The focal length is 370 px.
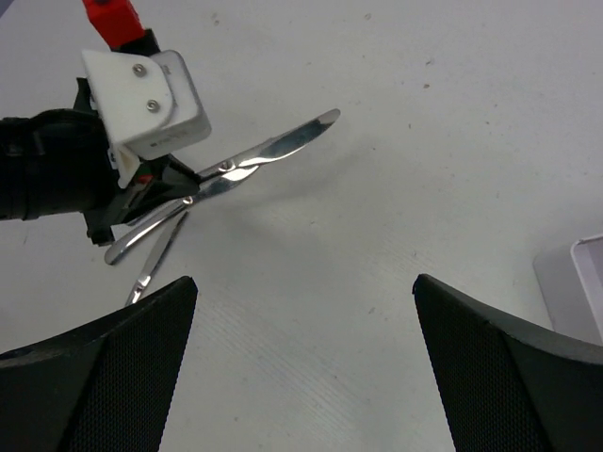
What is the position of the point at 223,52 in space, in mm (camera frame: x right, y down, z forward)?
(-100, -210, 430)

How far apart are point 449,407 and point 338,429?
240 millimetres

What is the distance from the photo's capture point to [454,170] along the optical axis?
0.353 metres

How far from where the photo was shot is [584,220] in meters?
0.323

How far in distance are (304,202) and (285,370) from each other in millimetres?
161

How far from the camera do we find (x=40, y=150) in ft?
0.657

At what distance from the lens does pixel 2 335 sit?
1.325ft

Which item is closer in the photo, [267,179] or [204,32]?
[267,179]

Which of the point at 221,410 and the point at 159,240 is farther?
the point at 159,240

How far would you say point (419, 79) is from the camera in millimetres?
379

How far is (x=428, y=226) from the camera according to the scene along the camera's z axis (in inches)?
13.64

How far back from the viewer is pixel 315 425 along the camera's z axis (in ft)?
1.073

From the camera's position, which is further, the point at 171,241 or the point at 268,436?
the point at 171,241

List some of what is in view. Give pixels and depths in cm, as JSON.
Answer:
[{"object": "white translucent container", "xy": [577, 283], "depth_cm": 25.6}]

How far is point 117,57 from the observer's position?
0.574 feet

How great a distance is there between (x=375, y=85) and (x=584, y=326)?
0.284 metres

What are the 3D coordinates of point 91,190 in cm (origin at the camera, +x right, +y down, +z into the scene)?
(-13.1, -2.5, 22.1)

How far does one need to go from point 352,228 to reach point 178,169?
0.545ft
